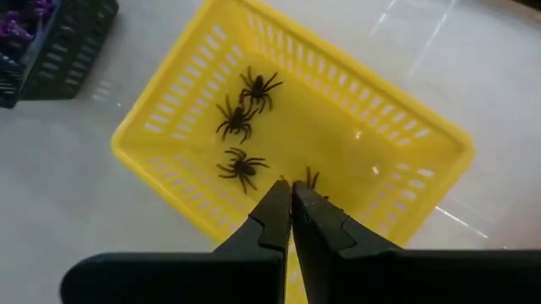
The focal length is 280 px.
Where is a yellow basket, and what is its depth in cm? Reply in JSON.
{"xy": [347, 127], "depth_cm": 18.0}
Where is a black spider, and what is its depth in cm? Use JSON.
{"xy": [241, 169], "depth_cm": 19.2}
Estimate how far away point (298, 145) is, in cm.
18.6
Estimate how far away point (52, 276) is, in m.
0.22
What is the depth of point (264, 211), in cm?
7.8
